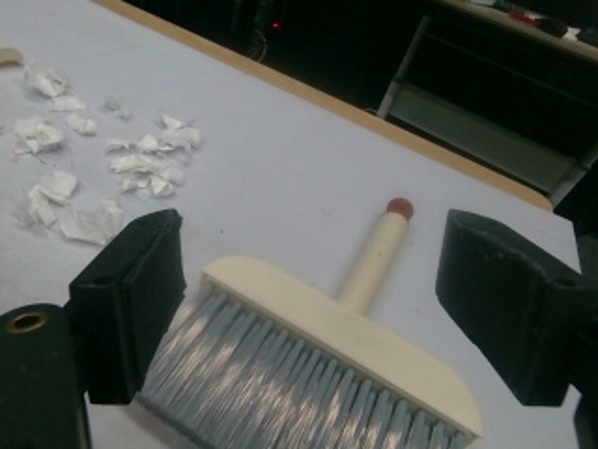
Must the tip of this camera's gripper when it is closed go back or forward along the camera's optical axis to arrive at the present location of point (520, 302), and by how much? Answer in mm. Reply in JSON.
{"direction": "back", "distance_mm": 36}

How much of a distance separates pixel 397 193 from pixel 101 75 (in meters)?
0.31

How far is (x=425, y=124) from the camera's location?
172.0cm

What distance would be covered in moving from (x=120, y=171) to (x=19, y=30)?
267 millimetres

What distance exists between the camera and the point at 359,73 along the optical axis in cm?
177.0

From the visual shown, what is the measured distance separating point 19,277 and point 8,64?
0.26 m

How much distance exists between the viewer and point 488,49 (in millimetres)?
1479

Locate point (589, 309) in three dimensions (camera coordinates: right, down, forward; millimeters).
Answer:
(48, 14, 70)

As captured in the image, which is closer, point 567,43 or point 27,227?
point 27,227

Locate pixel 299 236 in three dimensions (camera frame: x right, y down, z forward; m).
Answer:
(0.000, 0.009, 0.301)

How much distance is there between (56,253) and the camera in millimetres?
226

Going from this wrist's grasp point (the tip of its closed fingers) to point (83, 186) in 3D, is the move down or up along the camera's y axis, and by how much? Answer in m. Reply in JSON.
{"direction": "up", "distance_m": 0.033}

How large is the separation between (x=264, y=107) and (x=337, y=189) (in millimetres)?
144

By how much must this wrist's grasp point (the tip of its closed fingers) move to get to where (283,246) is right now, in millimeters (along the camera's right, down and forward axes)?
(-14, 9, 174)

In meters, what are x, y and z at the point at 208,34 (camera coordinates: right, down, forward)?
(-0.366, -0.765, 1.614)

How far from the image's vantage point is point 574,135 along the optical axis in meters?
1.51

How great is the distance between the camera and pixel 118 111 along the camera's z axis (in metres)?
0.35

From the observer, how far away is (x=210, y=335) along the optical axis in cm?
21.7

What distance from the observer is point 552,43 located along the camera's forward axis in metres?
1.06

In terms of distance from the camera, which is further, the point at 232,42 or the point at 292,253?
the point at 232,42

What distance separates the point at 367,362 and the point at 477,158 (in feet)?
5.54

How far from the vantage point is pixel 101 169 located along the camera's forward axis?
0.29 metres

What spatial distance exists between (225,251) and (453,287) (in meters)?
0.19

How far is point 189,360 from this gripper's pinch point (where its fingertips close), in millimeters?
124

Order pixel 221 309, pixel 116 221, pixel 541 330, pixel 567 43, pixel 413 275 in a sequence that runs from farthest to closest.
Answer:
pixel 567 43 > pixel 413 275 > pixel 116 221 > pixel 221 309 > pixel 541 330

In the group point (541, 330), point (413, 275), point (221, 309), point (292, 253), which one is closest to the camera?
point (541, 330)
